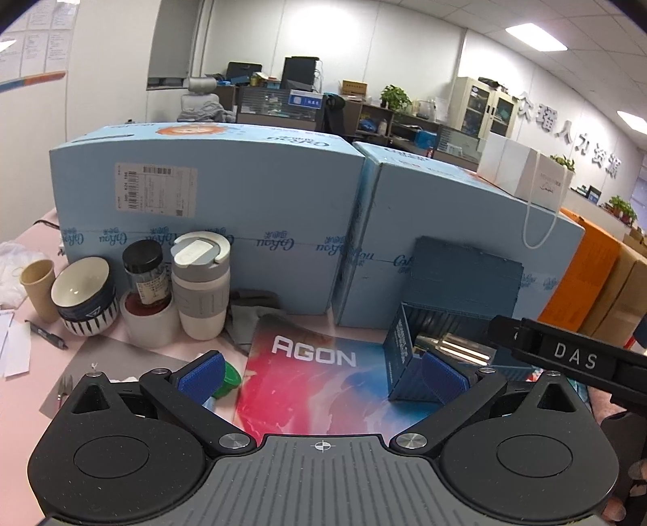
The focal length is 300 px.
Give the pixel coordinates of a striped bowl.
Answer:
[84, 295]

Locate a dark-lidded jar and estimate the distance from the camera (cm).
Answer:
(144, 275), 34.9 cm

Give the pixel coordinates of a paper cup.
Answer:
[39,289]

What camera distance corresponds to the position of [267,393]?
37.9 centimetres

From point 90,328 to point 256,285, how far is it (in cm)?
28.2

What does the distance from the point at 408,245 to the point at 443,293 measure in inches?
3.70

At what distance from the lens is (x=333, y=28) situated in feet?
9.642

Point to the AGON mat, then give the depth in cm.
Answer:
(316,388), 39.9 cm

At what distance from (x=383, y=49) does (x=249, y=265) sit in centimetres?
410.3

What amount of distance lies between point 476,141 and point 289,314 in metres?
2.836

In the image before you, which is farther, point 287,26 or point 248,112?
point 287,26

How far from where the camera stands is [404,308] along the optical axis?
431 millimetres

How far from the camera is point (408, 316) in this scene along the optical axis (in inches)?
17.73

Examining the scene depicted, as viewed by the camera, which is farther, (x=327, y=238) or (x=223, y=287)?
(x=327, y=238)

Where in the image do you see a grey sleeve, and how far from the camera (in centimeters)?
(200,289), 36.3 centimeters

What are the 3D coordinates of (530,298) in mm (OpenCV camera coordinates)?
(431, 40, 524)

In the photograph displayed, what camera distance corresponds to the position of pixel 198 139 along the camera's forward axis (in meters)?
0.332

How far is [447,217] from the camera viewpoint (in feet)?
1.338

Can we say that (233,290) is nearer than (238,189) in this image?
No

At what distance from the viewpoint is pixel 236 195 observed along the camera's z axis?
38.6 centimetres

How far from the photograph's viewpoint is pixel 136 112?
2.236 m

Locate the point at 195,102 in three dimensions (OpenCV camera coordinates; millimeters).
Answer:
(-1349, -1858, 2573)

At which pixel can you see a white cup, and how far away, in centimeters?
(149,323), 37.2 centimeters
